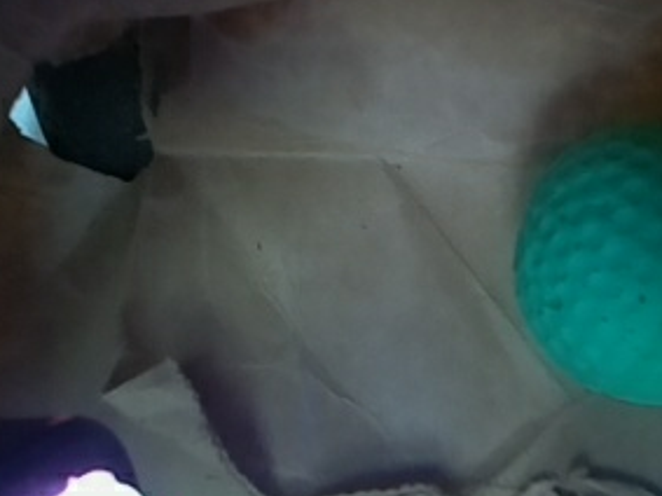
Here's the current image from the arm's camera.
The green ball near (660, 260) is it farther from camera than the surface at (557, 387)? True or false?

False.

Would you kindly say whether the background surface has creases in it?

Yes, the background surface has creases in it.

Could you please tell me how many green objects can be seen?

There is one green object in view.

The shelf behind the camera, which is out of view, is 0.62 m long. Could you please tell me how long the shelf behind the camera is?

The shelf is 0.62 m long.

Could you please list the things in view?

Bumpy ball, pale wrinkled material, dark shapes, bright glare

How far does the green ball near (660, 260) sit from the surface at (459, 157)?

4.6 centimeters.

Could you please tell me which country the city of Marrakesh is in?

Marrakesh is in Morocco.

